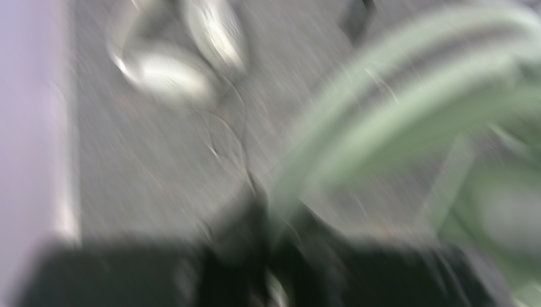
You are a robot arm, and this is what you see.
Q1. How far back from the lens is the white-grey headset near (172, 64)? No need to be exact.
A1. 338 mm

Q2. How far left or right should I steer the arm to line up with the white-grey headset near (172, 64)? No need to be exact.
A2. left 122 mm

